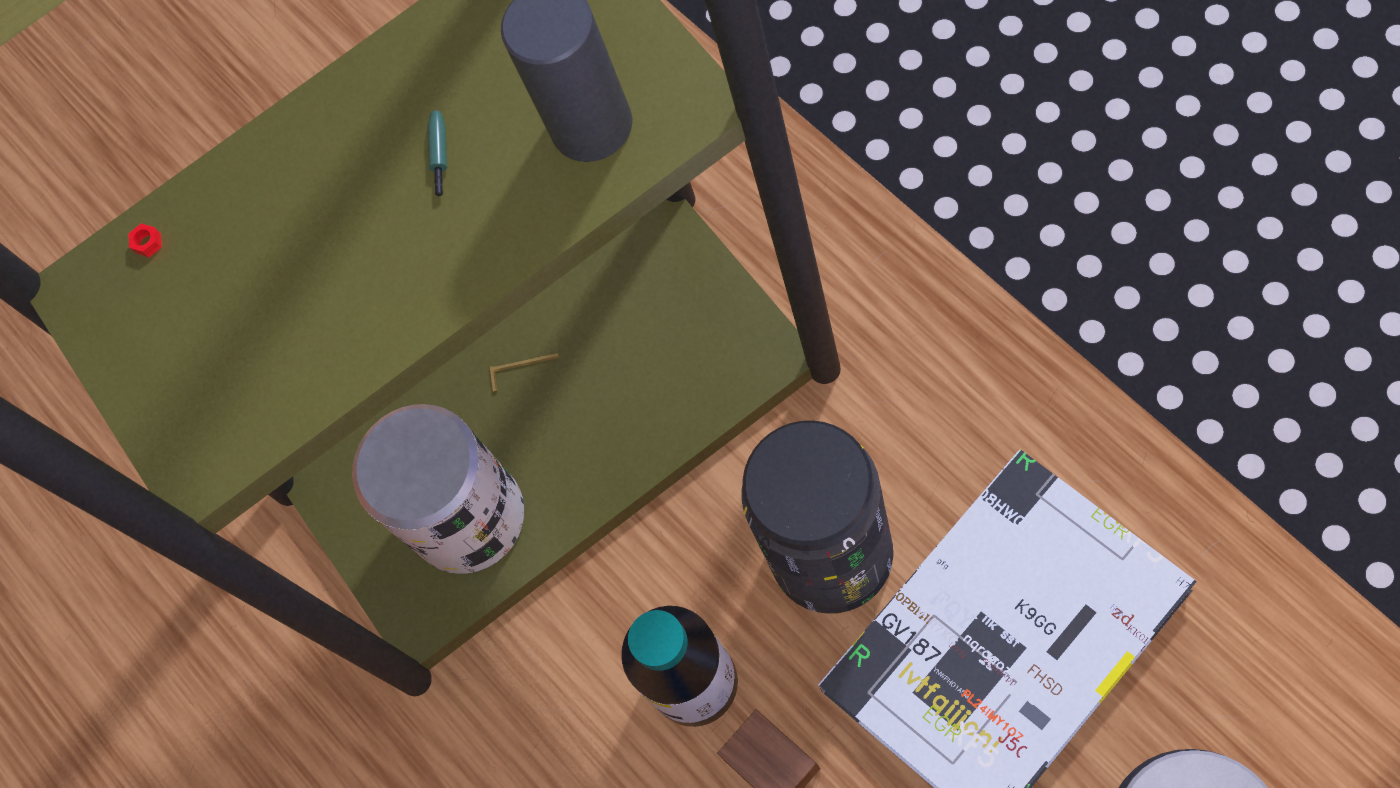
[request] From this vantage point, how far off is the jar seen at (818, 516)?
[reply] 89 centimetres
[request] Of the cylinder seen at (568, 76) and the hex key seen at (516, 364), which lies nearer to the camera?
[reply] the cylinder
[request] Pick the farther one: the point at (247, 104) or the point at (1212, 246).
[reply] the point at (1212, 246)
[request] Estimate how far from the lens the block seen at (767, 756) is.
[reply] 98 centimetres
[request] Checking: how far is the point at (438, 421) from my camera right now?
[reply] 97 centimetres
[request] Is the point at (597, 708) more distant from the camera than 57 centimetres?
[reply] yes
